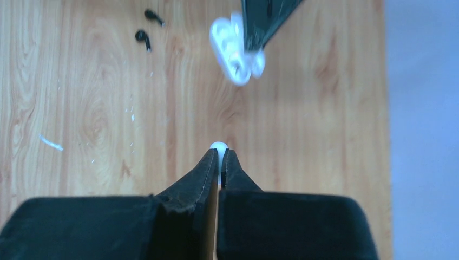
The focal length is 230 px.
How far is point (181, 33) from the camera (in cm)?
35.9
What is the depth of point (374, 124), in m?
0.466
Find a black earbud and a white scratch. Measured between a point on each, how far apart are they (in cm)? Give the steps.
Black earbud: pixel (141, 34), depth ≈ 33.5 cm
White scratch: pixel (54, 145), depth ≈ 30.4 cm
Offset in the image plane ≈ 18.9 cm
Depth offset = 33.5 - 30.4 = 3.1 cm
Total distance = √(offset in the image plane² + depth offset²) = √(18.9² + 3.1²) = 19.2 cm
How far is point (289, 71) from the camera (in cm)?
41.4
